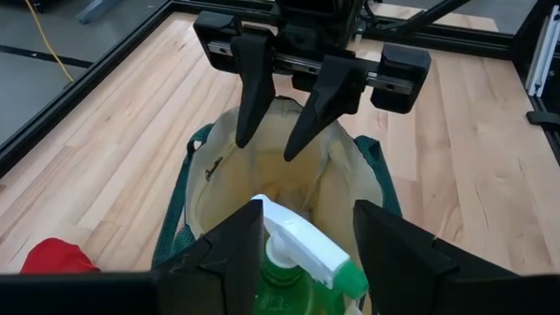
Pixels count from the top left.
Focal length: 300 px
Estimate depth: the surface at (41, 13). Report lengths in centimetres.

242.8 cm

Give the depth of the surface at (64, 245) relative to the camera. Report lengths in centimetres.

28.0 cm

What's the as-the-crow-flies distance from the surface at (545, 134) to the surface at (41, 13) in centimetres?

322.2 cm

Tell me the distance from the viewpoint to the surface at (113, 149). Report lengths in centimetres.

41.8 cm

distance from the surface at (107, 114) to the surface at (31, 75) in centimetres?

201.4 cm

What distance is there between the surface at (113, 149) and the surface at (64, 245) in centimetres?

16.8 cm

How far into the scene is the surface at (31, 75), counting from the camera in centimetres?

192.5 cm

